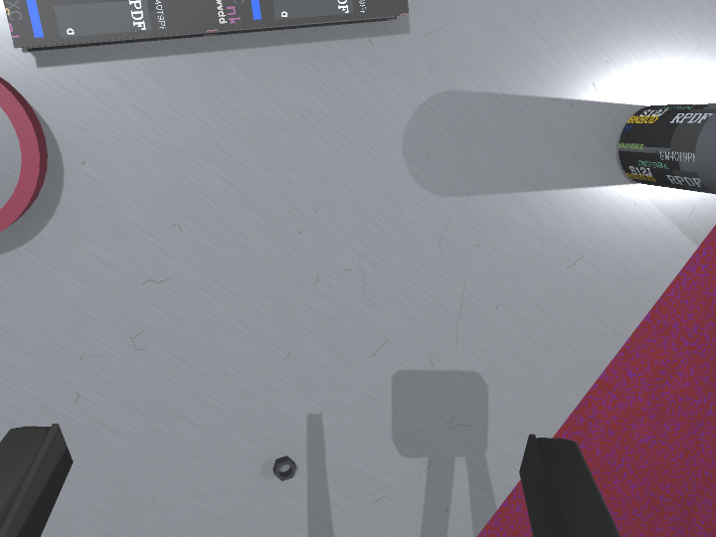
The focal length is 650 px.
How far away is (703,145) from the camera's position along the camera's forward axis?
1.208ft

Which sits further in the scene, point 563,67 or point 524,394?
point 524,394

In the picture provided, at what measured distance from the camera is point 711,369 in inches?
57.20

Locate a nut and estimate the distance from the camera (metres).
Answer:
(285, 473), 0.421 metres

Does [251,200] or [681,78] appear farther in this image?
[681,78]

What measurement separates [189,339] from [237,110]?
0.136m

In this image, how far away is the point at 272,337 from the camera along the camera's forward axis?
1.319ft

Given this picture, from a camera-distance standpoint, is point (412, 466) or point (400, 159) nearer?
point (400, 159)

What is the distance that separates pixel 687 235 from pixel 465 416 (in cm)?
20.9

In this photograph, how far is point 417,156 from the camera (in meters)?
0.403

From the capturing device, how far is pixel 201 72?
357mm

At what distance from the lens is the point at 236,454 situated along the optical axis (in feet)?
1.351

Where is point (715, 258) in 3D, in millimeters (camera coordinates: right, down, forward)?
(760, -22, 1388)

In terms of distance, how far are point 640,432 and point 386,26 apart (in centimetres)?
131.5

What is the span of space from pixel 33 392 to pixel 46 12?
8.01 inches

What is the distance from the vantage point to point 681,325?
140.1cm

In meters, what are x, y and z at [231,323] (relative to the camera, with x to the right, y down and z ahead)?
(-0.076, 0.033, 0.392)

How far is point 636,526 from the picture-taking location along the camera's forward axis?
149.2 centimetres
